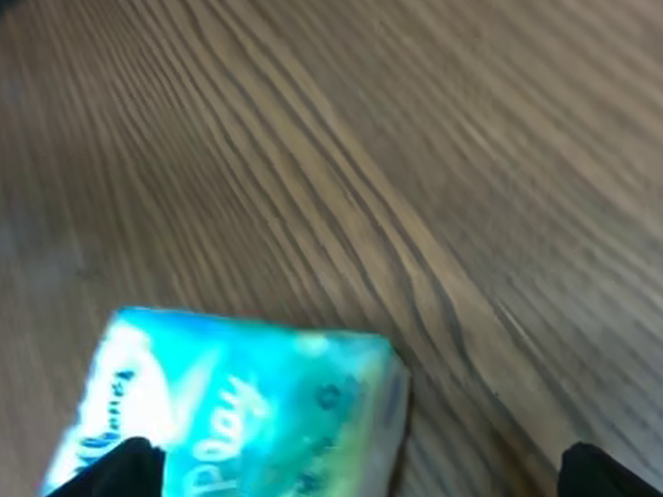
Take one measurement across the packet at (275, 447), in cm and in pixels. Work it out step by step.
Real span ≈ 7.5 cm
Opposite edges: (81, 399), (389, 476)
Span in the image = √((389 − 81)² + (476 − 399)²) = 317 px
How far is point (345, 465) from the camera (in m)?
0.114
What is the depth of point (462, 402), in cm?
14.0
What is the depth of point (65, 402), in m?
0.170
